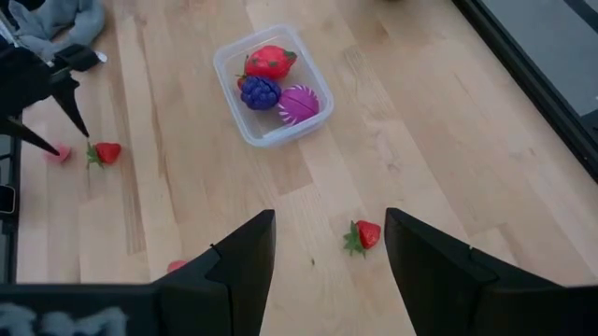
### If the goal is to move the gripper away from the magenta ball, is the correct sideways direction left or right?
right

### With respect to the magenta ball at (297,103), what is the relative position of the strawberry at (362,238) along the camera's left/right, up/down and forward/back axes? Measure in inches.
right 2.8 in; down 6.3 in; back 1.8 in

